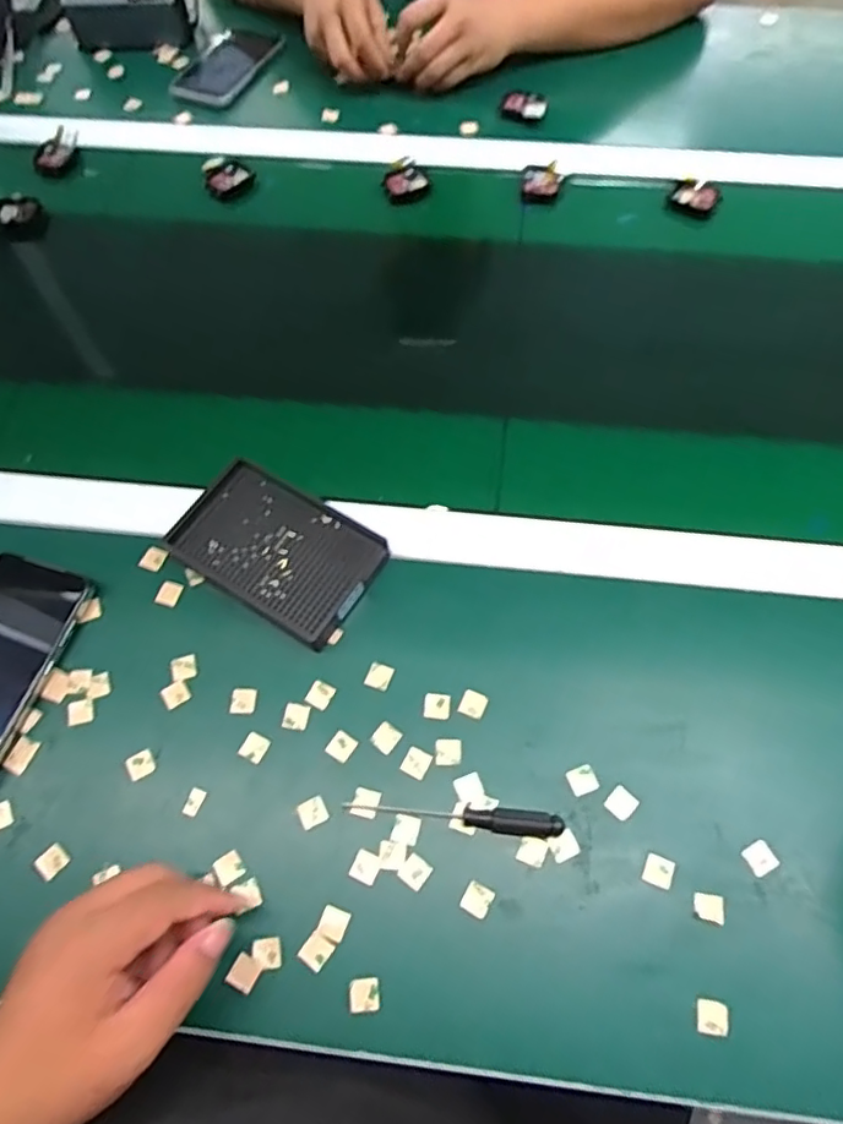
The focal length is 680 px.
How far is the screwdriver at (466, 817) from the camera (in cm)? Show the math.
Edges: (349, 803), (565, 828)
True size parallel to the image plane ~ 13.2 cm
Size in the image = sqrt((565 - 349)**2 + (828 - 803)**2) = 217 px
Distance from the camera = focal length * true size / size in the image = 680 * 13.2 / 217 = 41.4 cm
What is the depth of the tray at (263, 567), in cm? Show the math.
Edges: (197, 500), (357, 603)
True size parallel to the image plane ~ 13.7 cm
Size in the image = sqrt((357 - 197)**2 + (603 - 500)**2) = 190 px
Distance from the camera = focal length * true size / size in the image = 680 * 13.7 / 190 = 49.0 cm
